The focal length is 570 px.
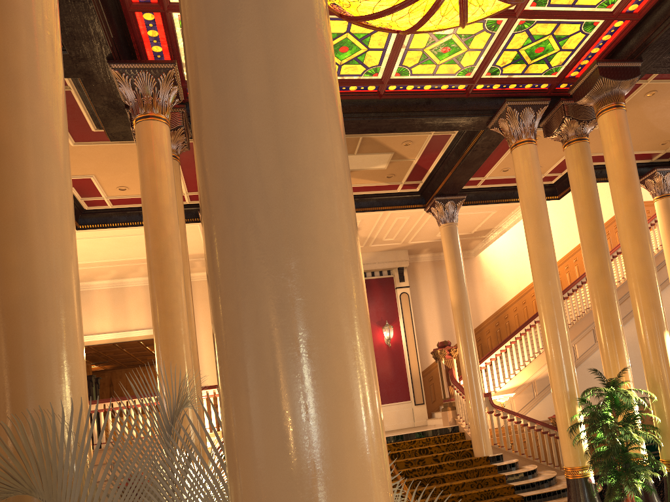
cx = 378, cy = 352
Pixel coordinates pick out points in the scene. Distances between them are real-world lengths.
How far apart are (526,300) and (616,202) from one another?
31.7ft

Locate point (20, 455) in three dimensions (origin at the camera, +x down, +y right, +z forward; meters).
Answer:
(0.28, -0.96, 1.53)

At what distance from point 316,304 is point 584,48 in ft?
25.1

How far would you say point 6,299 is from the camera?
178 cm

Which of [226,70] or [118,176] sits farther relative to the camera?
[118,176]

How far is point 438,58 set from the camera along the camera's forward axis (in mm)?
7020

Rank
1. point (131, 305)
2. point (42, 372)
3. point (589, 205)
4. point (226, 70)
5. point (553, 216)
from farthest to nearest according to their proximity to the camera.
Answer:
point (553, 216) > point (131, 305) > point (589, 205) > point (42, 372) > point (226, 70)

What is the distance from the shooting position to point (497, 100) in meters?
8.05

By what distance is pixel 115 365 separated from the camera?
716 inches

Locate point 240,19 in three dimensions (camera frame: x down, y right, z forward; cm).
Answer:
(-70, -30, 119)

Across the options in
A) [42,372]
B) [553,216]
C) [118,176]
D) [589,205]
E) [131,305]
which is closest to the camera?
[42,372]

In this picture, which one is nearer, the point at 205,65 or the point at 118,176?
the point at 205,65

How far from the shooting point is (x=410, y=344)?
15437 mm

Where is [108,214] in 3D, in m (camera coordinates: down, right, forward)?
(-2.41, -4.79, 9.97)

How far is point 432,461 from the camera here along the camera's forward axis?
34.2 feet

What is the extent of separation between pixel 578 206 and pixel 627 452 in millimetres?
3472

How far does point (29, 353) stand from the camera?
1779mm

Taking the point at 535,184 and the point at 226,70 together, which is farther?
the point at 535,184

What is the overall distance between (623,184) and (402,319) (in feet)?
28.9

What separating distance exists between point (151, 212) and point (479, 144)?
5.26m

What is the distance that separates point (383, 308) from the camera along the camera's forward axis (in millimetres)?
15533

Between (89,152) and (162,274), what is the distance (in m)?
3.63

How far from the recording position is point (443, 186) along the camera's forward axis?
1039cm
